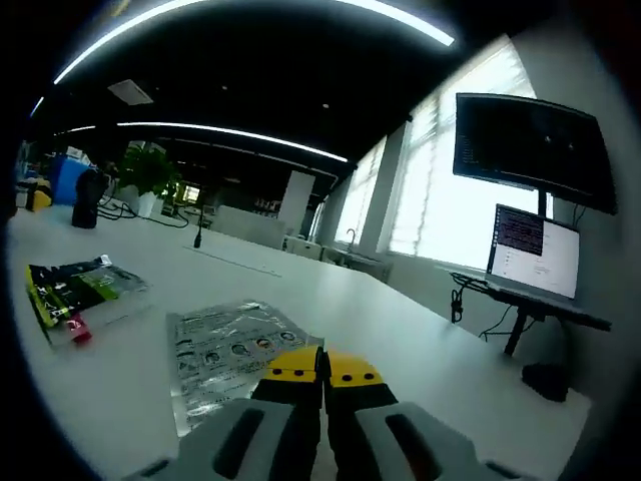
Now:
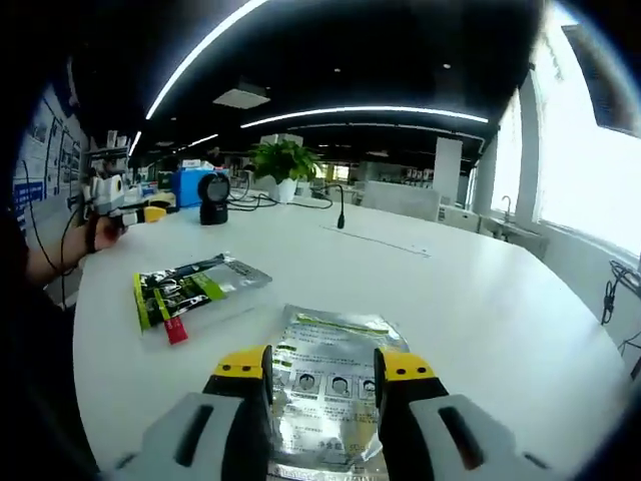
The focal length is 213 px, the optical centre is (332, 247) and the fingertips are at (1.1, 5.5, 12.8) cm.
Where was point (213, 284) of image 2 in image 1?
[102, 284]
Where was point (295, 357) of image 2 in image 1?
[193, 346]
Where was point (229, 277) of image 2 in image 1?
[115, 279]
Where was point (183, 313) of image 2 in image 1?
[81, 311]
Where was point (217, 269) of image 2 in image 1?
[100, 271]
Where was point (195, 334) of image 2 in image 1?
[97, 332]
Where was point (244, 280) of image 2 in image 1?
[129, 283]
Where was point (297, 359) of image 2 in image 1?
[197, 349]
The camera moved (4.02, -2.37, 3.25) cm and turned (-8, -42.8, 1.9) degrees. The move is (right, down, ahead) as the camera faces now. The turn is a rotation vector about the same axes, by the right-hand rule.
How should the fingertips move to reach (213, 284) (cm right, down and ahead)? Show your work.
Match in image 1: (102, 284)
Lens distortion: too large to triangulate
Estimated depth ≈ 20.1 cm
Right of the camera ≈ -12.8 cm
Down from the camera ≈ 4.0 cm
From the fingertips = (right, down, depth) - fingertips = (-12.8, 4.0, 20.1) - (1.1, 5.5, 12.8) = (-13.9, -1.5, 7.3) cm
Between the fingers? no
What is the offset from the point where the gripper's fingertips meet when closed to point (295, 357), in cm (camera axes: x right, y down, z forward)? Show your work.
Match in image 1: (193, 346)
Lens distortion: too large to triangulate
Estimated depth ≈ 14.2 cm
Right of the camera ≈ -2.7 cm
Down from the camera ≈ 8.2 cm
From the fingertips = (right, down, depth) - fingertips = (-2.7, 8.2, 14.2) - (1.1, 5.5, 12.8) = (-3.8, 2.7, 1.4) cm
Between the fingers? no
